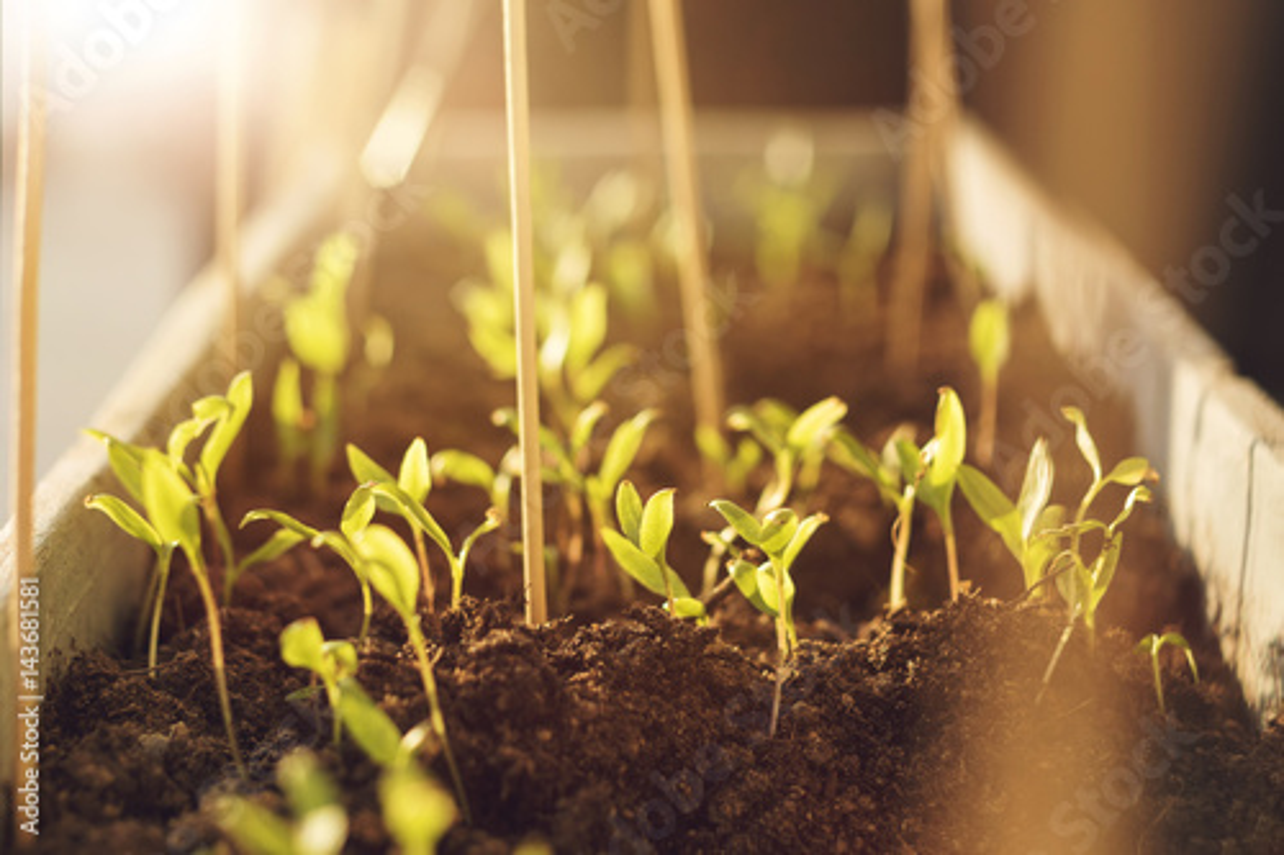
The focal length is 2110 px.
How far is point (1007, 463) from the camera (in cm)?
47.0
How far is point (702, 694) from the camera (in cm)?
34.1
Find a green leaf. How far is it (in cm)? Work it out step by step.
Location: (227, 424)
Opposite edges: (206, 476), (247, 373)
Apparent size = sqrt((247 - 206)**2 + (476 - 373)**2) = 111 px
Actual size ~ 1.9 cm
Depth = focal length * actual size / apparent size = 2110 * 1.9 / 111 = 36.1 cm
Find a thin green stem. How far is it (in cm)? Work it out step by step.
Location: (219, 658)
Opposite edges: (196, 555), (242, 776)
Apparent size = sqrt((242 - 196)**2 + (776 - 555)**2) = 226 px
Actual size ~ 3.5 cm
Depth = focal length * actual size / apparent size = 2110 * 3.5 / 226 = 32.7 cm
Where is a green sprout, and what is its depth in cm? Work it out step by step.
Location: (183, 512)
Opposite edges: (193, 404), (240, 768)
Apparent size = sqrt((240 - 193)**2 + (768 - 404)**2) = 367 px
Actual size ~ 5.9 cm
Depth = focal length * actual size / apparent size = 2110 * 5.9 / 367 = 33.9 cm
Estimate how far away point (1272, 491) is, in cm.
34.8
